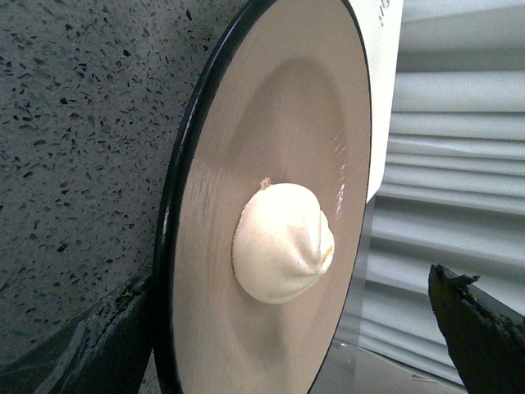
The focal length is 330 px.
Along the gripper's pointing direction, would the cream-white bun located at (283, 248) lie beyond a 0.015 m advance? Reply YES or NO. YES
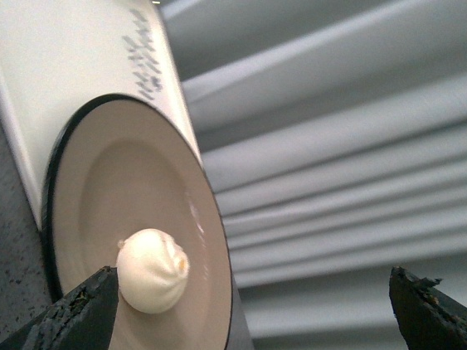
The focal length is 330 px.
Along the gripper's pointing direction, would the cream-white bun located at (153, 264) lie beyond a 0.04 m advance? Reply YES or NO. YES
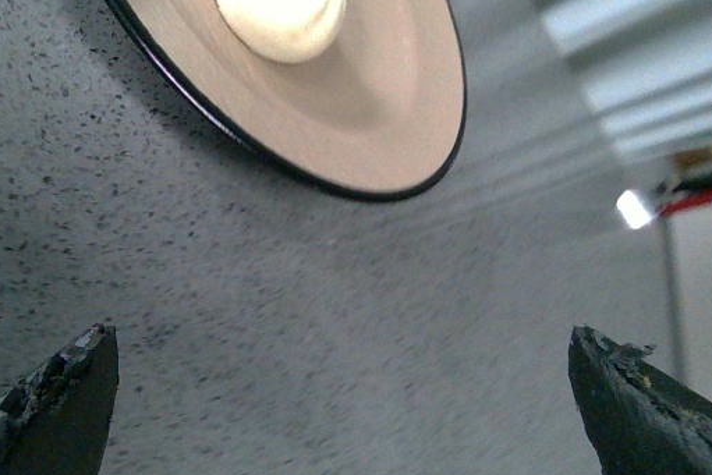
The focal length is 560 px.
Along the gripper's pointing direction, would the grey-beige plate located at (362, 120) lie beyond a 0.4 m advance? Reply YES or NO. NO
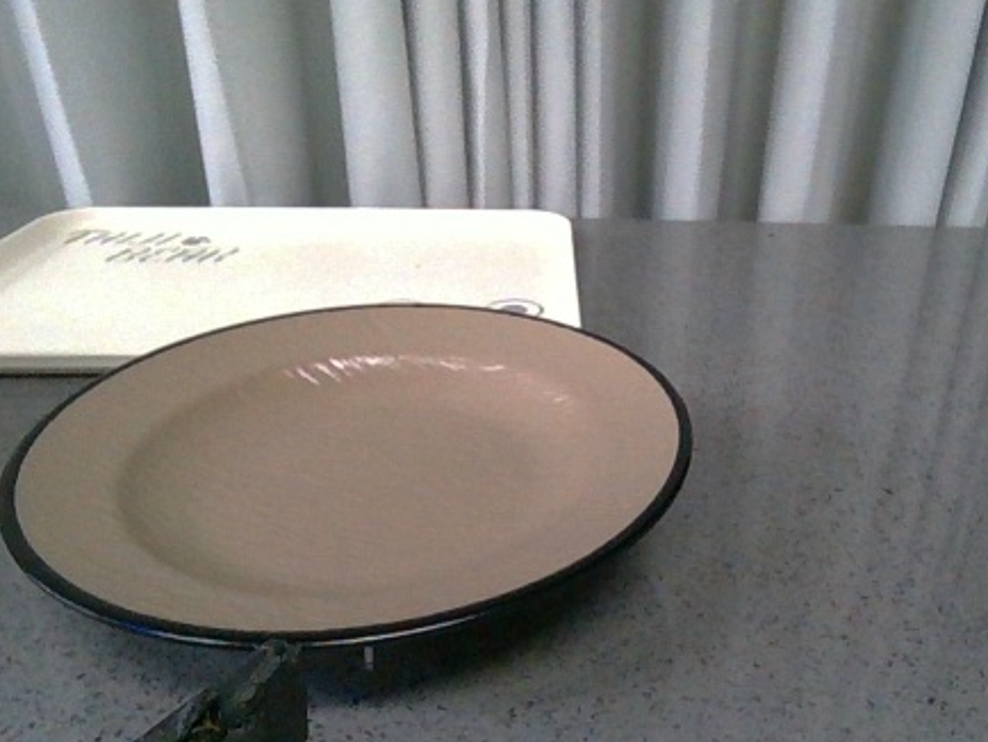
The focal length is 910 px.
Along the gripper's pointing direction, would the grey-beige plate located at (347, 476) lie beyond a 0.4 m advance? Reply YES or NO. NO
